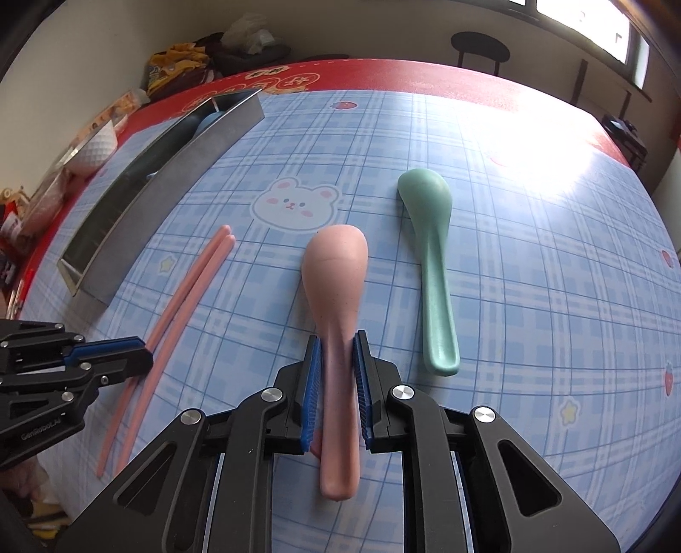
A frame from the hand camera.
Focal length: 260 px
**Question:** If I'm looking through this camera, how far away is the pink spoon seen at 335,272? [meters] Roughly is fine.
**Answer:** 0.13 meters

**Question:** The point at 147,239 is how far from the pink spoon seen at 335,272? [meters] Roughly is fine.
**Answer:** 0.18 meters

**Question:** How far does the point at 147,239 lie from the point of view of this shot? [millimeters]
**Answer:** 188 millimeters

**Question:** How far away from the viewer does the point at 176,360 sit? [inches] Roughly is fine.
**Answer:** 5 inches

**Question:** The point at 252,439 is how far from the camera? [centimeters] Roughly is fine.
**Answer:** 6 centimeters

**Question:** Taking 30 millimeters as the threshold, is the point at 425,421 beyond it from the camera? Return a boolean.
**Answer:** True

